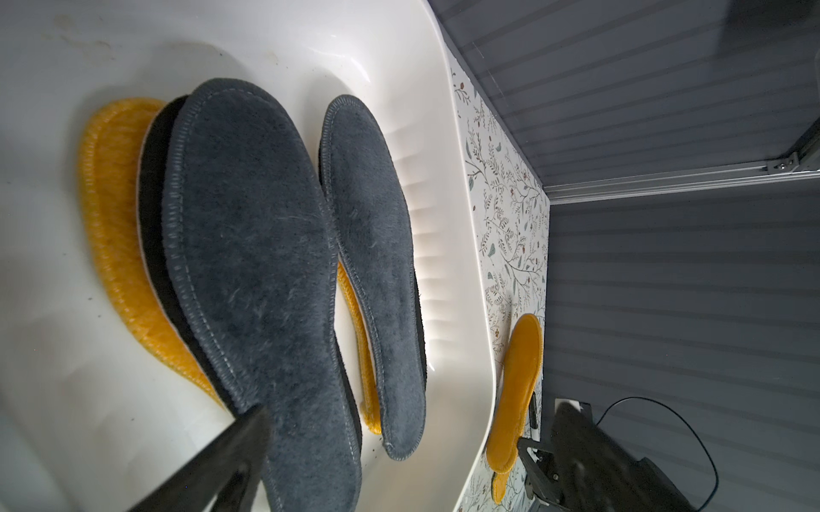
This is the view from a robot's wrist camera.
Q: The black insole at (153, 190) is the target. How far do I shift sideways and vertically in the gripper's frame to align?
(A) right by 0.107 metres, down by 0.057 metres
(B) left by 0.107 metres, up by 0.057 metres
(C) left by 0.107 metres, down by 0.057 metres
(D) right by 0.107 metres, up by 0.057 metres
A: (B) left by 0.107 metres, up by 0.057 metres
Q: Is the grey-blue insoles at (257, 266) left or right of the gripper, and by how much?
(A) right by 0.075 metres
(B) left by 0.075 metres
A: (B) left by 0.075 metres
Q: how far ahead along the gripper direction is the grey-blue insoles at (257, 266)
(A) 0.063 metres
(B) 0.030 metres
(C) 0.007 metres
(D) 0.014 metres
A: (A) 0.063 metres
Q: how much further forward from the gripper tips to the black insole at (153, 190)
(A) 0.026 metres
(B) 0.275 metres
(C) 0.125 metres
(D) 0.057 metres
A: (D) 0.057 metres
